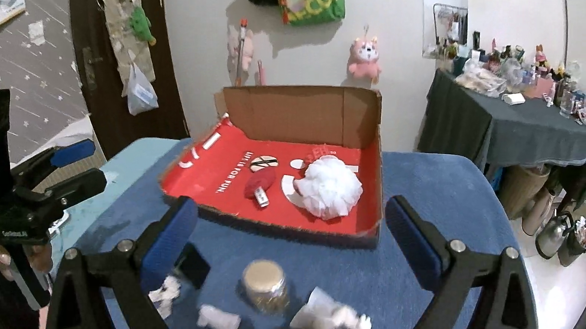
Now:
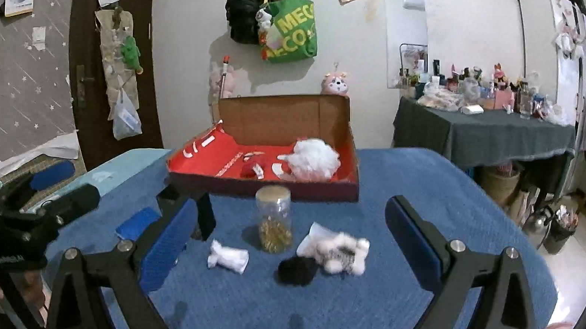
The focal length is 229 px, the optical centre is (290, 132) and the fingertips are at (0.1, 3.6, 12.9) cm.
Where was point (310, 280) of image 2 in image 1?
out of view
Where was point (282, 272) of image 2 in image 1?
out of view
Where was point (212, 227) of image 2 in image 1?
[205, 273]
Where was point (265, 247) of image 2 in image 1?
[259, 310]
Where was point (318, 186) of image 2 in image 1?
[329, 236]
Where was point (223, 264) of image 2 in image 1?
[212, 328]
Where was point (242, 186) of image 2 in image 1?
[241, 222]
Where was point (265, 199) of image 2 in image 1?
[257, 286]
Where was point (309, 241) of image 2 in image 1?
[306, 314]
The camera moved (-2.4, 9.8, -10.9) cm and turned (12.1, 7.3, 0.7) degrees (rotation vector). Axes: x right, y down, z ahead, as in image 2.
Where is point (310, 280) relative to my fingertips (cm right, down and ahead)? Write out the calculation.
In image 1: out of view, so can't triangulate
Depth by eye ~ 19.9 cm
Right of the camera ~ 2.0 cm
Down from the camera ~ 15.2 cm
Offset = (right, down, depth) - fingertips = (2.0, 15.2, 19.9) - (0.1, 3.6, 12.9) = (1.9, 11.6, 7.0) cm
Between the fingers? no
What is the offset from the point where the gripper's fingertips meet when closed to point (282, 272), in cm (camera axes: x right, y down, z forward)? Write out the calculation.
In image 1: out of view, so can't triangulate
Depth by eye ~ 20.5 cm
Right of the camera ~ -0.8 cm
Down from the camera ~ 14.6 cm
Offset = (right, down, depth) - fingertips = (-0.8, 14.6, 20.5) - (0.1, 3.6, 12.9) = (-0.9, 11.0, 7.6) cm
Between the fingers? no
